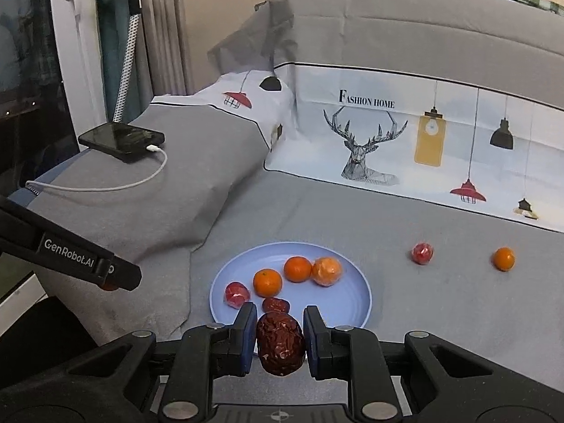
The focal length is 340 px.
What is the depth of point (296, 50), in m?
0.71
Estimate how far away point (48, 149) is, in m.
1.28
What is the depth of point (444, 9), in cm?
55.6
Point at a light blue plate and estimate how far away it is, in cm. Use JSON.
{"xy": [345, 302], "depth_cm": 42.0}
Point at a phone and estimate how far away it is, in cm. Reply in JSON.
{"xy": [124, 141], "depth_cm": 45.6}
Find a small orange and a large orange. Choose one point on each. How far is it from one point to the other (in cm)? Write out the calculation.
Small orange: pixel (267, 280), depth ≈ 42.4 cm
Large orange: pixel (327, 270), depth ≈ 43.2 cm
Difference in the image plane ≈ 7.8 cm
Depth difference = 43.2 − 42.4 = 0.8 cm
Straight-line distance = √(difference in the image plane² + depth difference²) = √(7.8² + 0.8²) = 7.8 cm
